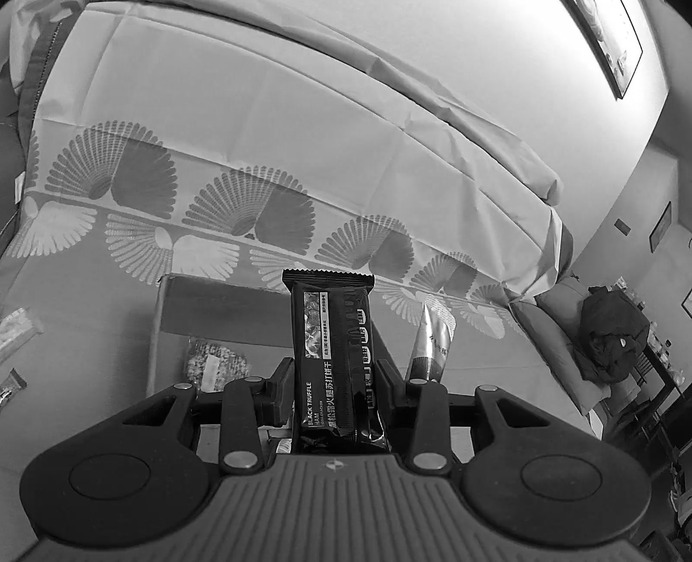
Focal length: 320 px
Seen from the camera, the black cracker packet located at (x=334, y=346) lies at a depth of 16cm.
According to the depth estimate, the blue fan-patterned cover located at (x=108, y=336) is 35cm from the camera.
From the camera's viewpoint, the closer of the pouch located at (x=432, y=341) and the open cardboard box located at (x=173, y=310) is the pouch.
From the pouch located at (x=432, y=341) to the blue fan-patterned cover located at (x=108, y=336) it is 40cm.
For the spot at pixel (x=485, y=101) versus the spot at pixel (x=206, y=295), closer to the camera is the spot at pixel (x=206, y=295).
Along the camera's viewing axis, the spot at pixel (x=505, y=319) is 105cm out.
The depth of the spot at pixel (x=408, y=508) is 5cm.
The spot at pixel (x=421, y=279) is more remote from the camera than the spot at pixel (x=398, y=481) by 83cm.
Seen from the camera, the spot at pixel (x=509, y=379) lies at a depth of 75cm.
